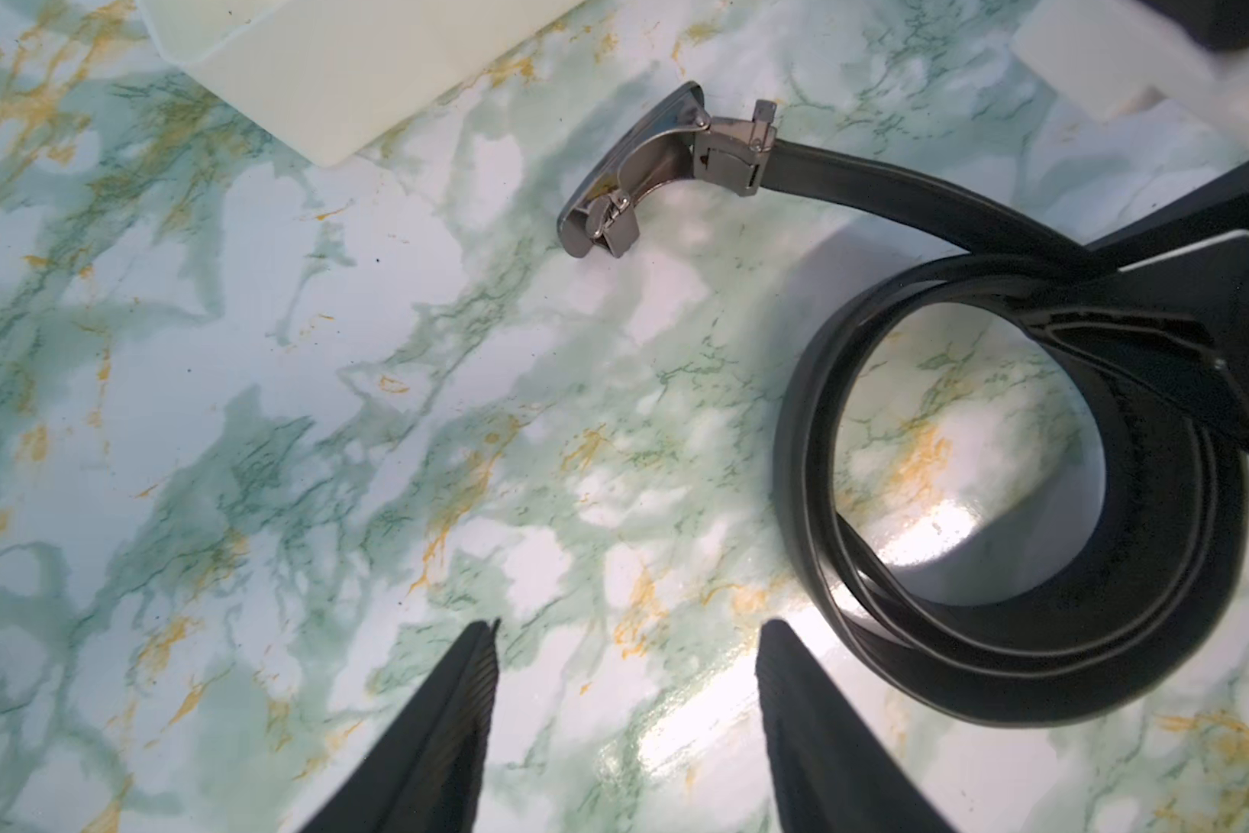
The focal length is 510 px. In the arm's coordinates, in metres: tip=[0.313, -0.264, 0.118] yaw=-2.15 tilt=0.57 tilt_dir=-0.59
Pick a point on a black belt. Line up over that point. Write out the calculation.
Black belt: at (1053, 654)
Spot straight below the gripper: (610, 530)
Gap right in the image ≈ 0.154 m
Gap up in the image ≈ -0.038 m
Image right, in the arm's axes = (cos(yaw), sin(yaw)) = (cos(-2.15), sin(-2.15)) = (-0.547, -0.837)
Image up, in the arm's axes = (-sin(yaw), cos(yaw)) = (0.837, -0.547)
Move = gap right × image right + gap up × image up = 0.154 × (-0.547, -0.837) + (-0.038) × (0.837, -0.547) = (-0.116, -0.108) m
New position = tip + move = (0.313, -0.264) + (-0.116, -0.108) = (0.197, -0.372) m
Distance to move = √((-0.116)² + (-0.108)²) = 0.158 m
Lined up already (within 0.02 m)? 0.158 ≥ 0.02, so no
